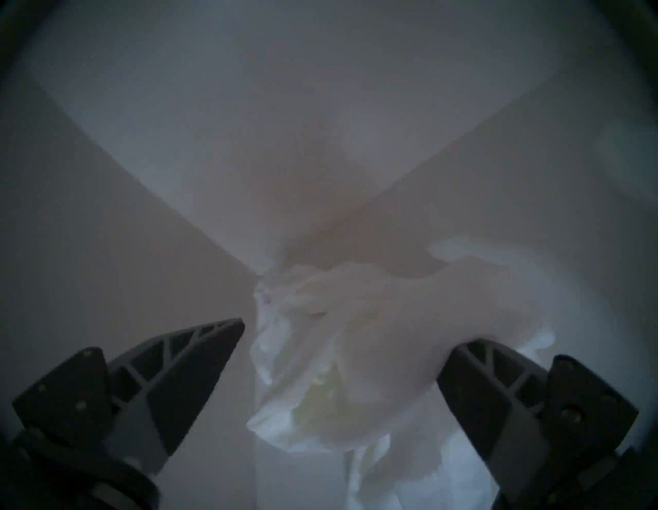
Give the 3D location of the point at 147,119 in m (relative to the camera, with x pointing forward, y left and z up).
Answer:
(0.289, 0.238, 0.178)

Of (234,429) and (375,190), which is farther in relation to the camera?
(375,190)

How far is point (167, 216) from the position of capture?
1.140 feet

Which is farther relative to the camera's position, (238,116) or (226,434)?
(238,116)

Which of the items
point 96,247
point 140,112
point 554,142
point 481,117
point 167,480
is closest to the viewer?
point 167,480

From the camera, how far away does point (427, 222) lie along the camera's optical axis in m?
0.317

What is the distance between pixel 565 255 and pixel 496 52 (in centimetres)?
32.2

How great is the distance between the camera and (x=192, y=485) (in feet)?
0.555

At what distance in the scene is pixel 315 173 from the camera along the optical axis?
0.377 meters

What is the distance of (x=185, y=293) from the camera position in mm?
297

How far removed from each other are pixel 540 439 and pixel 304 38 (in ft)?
1.265

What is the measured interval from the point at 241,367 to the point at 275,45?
15.79 inches

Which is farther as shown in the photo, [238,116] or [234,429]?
[238,116]

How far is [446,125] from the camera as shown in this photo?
36.0 cm

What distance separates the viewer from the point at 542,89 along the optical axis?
1.065 ft

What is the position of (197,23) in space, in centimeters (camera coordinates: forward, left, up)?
(23.5, 15.3, 27.2)

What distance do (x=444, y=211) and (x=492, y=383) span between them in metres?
0.283

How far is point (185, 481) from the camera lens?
0.547ft

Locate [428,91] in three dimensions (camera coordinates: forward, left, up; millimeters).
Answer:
(327, -144, 231)

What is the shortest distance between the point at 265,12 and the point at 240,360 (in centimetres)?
42.7

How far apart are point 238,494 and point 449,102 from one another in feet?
1.796

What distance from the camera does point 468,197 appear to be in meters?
0.300

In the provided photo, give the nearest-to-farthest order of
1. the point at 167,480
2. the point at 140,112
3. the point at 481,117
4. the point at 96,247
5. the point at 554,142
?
the point at 167,480 < the point at 96,247 < the point at 554,142 < the point at 140,112 < the point at 481,117
